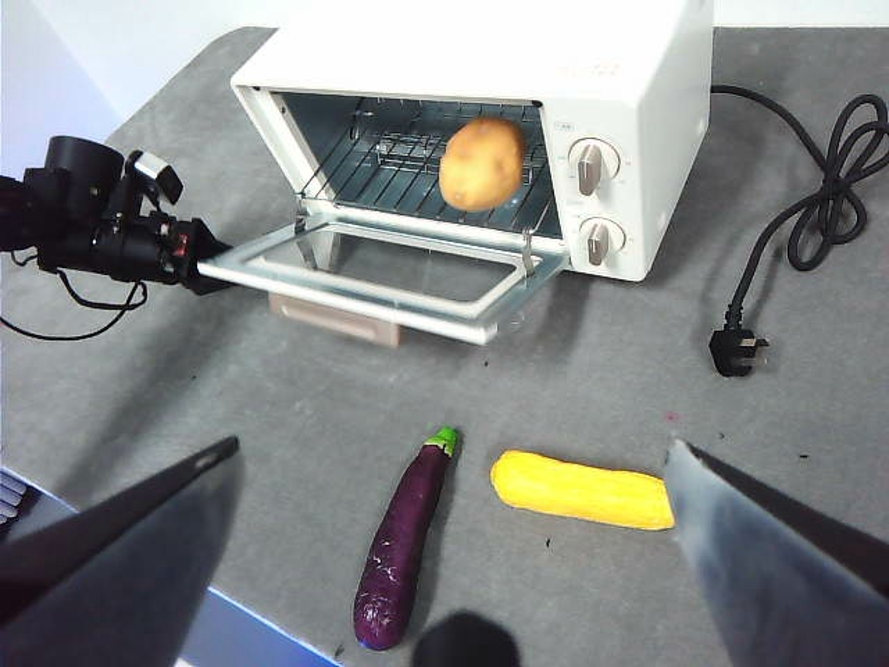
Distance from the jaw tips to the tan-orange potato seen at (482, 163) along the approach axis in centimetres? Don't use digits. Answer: thirty-nine centimetres
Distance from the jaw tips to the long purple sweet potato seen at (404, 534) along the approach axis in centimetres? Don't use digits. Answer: twenty-four centimetres
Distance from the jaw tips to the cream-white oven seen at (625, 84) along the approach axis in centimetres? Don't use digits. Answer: thirty-one centimetres
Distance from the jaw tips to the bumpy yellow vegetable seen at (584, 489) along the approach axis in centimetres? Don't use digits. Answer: twenty-four centimetres
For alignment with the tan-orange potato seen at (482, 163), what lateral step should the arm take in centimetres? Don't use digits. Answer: right by two centimetres
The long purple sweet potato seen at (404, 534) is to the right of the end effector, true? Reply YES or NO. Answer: NO
